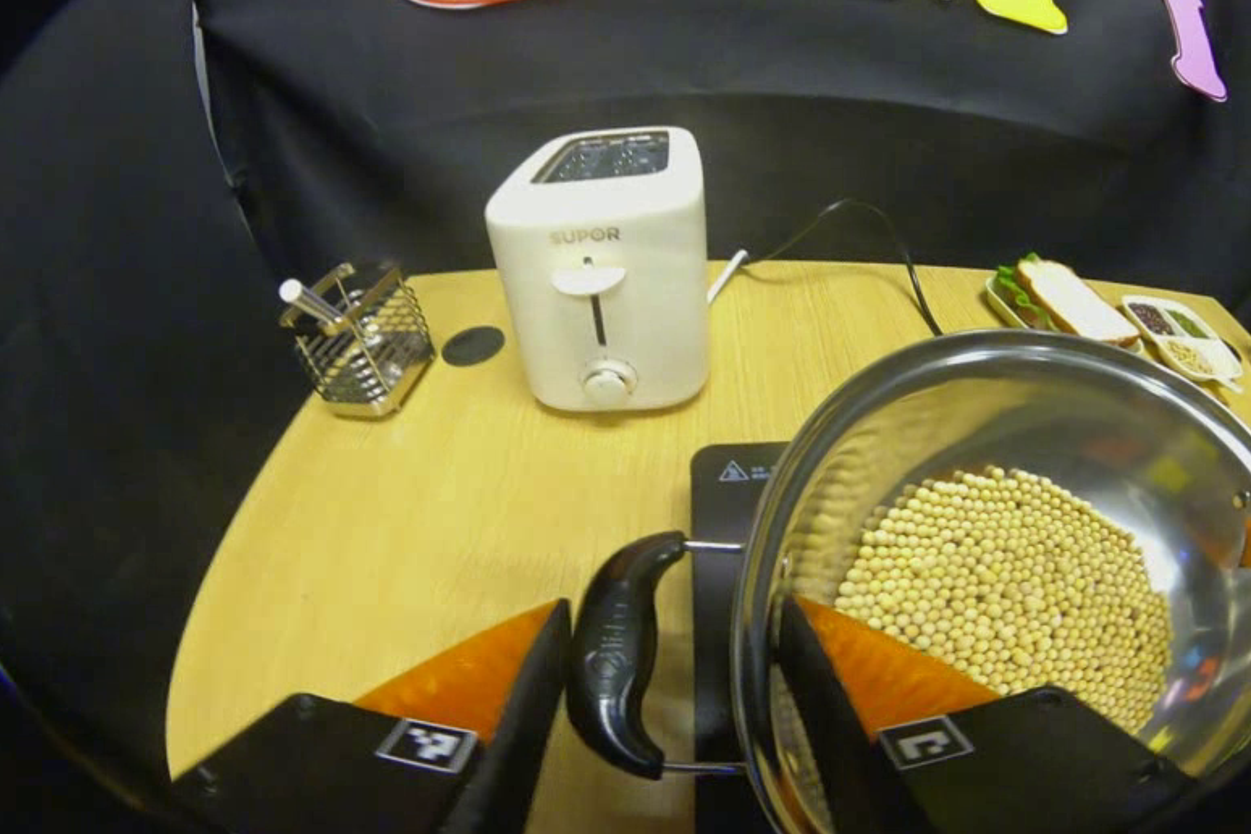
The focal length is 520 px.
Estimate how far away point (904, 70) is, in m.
0.417
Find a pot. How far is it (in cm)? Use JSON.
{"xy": [1036, 403], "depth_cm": 20.0}
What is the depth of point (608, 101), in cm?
44.5
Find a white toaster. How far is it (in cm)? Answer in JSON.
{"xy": [598, 204], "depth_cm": 24.5}
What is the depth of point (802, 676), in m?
0.101
